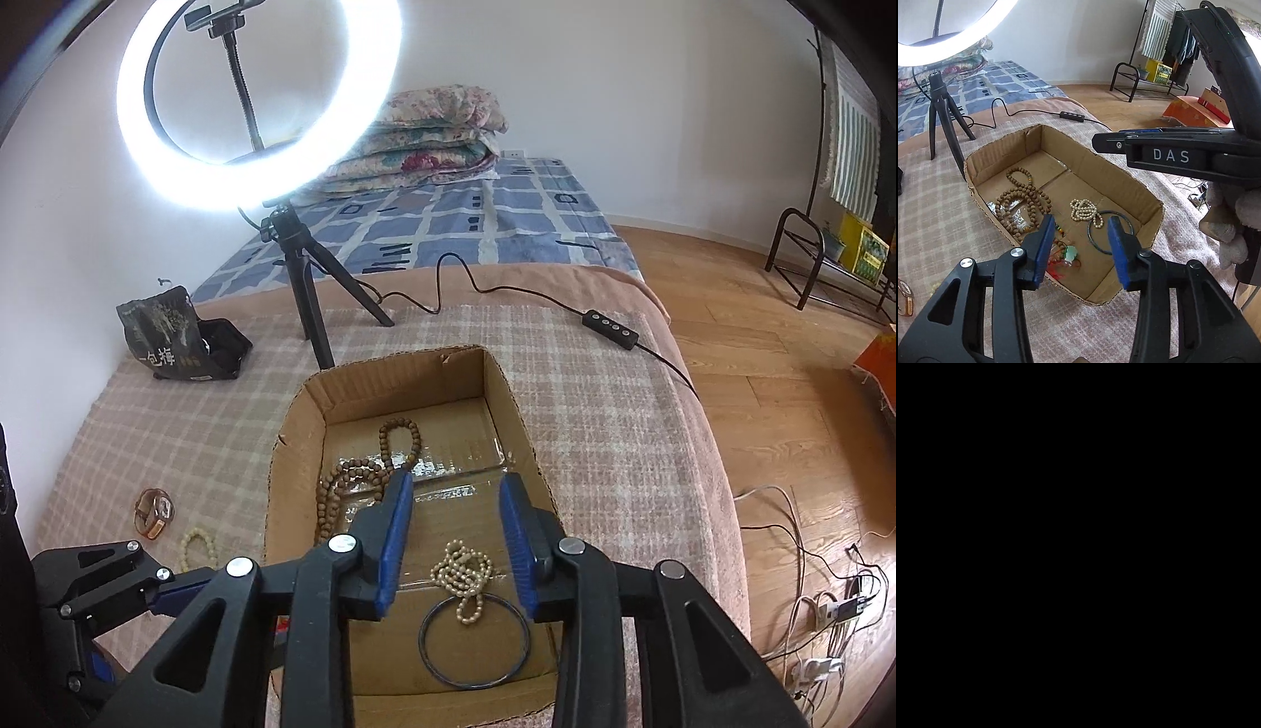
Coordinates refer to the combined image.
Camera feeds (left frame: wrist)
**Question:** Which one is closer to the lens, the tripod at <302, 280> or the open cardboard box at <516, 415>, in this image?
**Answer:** the open cardboard box

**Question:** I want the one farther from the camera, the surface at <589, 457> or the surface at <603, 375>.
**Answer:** Farther: the surface at <603, 375>

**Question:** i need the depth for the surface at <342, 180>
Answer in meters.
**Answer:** I'd say 0.917 meters.

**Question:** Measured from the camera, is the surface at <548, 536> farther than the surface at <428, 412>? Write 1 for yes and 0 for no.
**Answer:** 0

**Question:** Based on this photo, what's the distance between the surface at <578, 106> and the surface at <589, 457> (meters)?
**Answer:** It comes to 1.476 meters.

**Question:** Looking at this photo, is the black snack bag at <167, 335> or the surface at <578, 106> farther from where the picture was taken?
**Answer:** I think the surface at <578, 106>.

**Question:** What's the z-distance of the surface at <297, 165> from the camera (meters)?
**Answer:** Looks like 0.210 meters.

